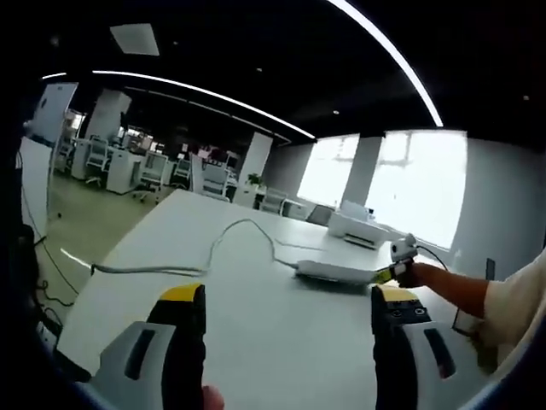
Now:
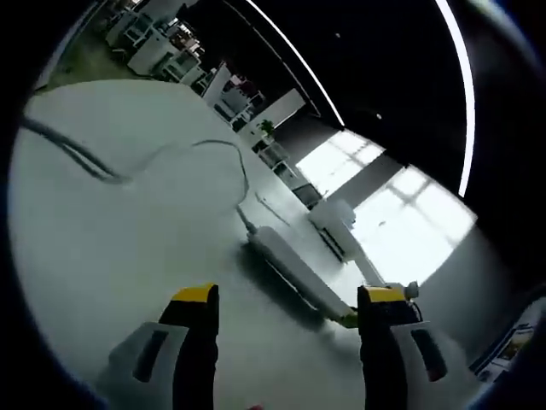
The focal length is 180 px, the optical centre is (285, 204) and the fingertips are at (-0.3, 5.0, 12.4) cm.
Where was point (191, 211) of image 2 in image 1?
[254, 272]
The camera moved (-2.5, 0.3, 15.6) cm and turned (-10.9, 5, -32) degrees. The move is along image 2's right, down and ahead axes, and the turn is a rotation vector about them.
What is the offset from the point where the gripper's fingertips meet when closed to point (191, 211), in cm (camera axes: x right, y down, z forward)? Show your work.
Same point in image 1: (254, 272)
Lens distortion: too large to triangulate
Depth ≈ 19.4 cm
Right of the camera ≈ -11.3 cm
Down from the camera ≈ 0.8 cm
Offset = (right, down, depth) - fingertips = (-11.3, 0.8, 19.4) - (-0.3, 5.0, 12.4) = (-11.0, -4.2, 7.0) cm
Is that point where the fingertips would close? no
